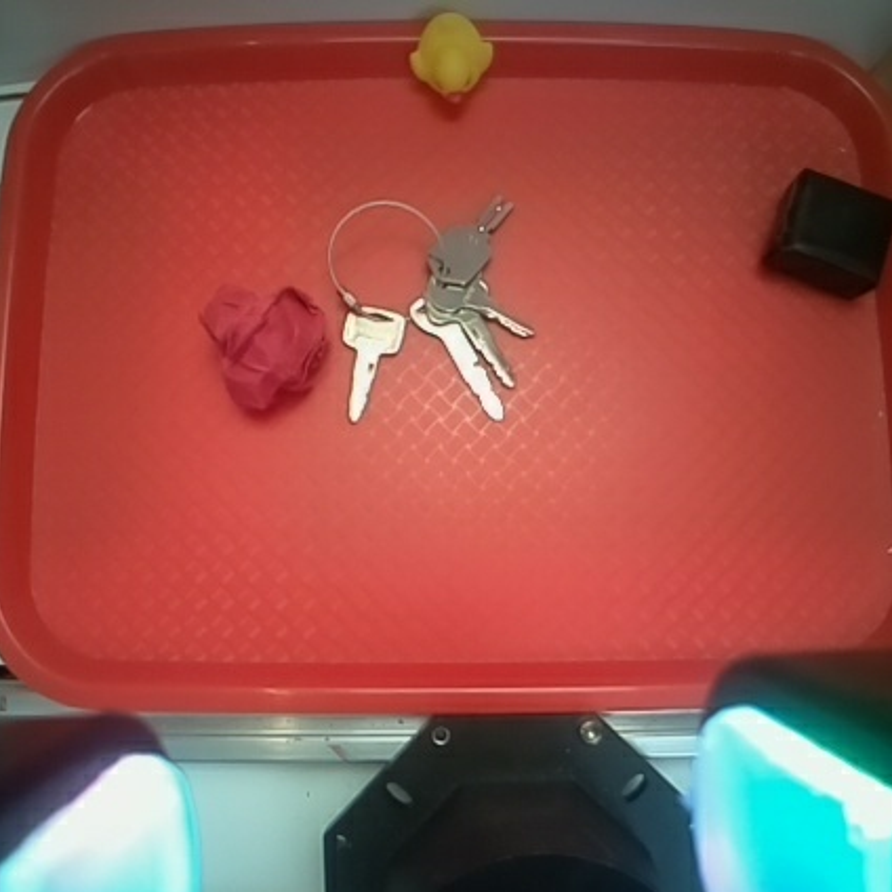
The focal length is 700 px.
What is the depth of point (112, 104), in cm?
30.7
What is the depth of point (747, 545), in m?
0.294
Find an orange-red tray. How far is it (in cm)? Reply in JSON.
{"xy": [447, 566], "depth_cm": 29.2}
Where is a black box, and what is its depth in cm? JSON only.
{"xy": [829, 234], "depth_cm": 28.7}
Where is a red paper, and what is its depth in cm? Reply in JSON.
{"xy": [266, 343], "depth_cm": 26.8}
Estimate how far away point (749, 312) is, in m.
0.303
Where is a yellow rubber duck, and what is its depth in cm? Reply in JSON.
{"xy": [447, 55], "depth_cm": 29.4}
